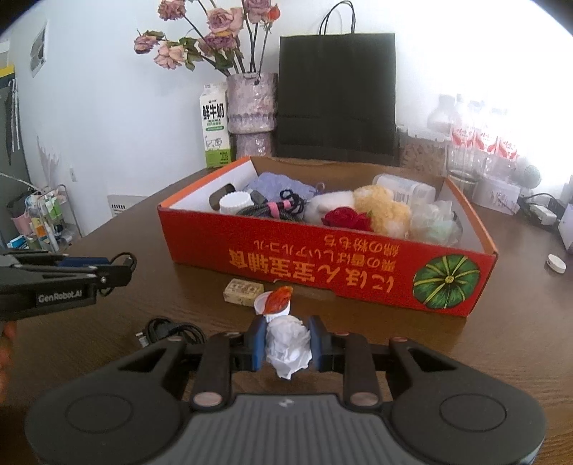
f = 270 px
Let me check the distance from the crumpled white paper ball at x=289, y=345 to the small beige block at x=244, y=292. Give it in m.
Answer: approx 0.12 m
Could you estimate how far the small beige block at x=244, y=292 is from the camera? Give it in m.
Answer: The depth is 0.23 m.
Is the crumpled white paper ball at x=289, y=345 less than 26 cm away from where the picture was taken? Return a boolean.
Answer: True
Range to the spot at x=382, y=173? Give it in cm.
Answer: 37 cm, roughly.
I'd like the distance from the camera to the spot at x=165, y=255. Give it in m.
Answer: 0.31 m.
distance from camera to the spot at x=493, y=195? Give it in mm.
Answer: 411 mm, roughly.
